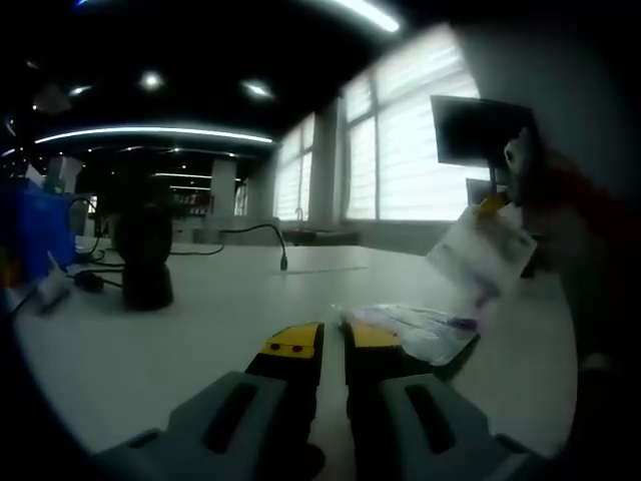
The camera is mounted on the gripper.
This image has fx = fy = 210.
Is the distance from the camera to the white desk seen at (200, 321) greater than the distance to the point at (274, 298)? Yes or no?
no

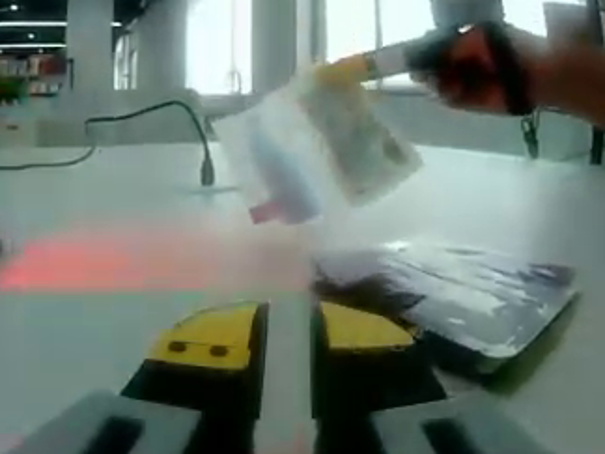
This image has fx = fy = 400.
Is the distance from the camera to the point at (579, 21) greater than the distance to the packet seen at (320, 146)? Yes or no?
yes

